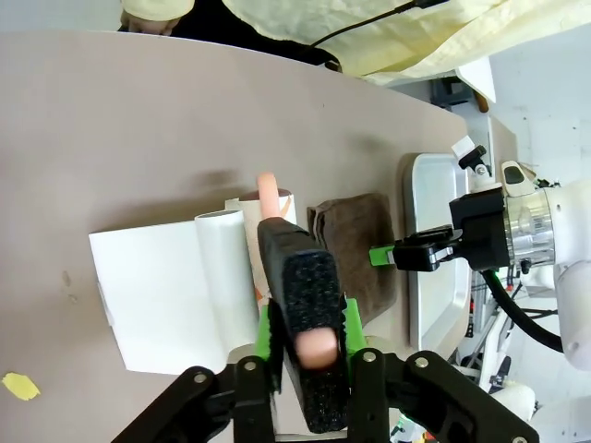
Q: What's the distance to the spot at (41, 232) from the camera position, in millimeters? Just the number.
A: 167
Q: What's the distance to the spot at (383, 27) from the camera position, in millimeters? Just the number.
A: 345
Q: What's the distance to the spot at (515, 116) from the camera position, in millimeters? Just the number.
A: 2716
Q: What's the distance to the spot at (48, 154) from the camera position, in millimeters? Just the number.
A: 167
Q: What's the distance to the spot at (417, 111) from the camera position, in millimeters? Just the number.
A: 548
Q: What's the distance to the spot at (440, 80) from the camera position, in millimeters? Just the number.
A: 2876
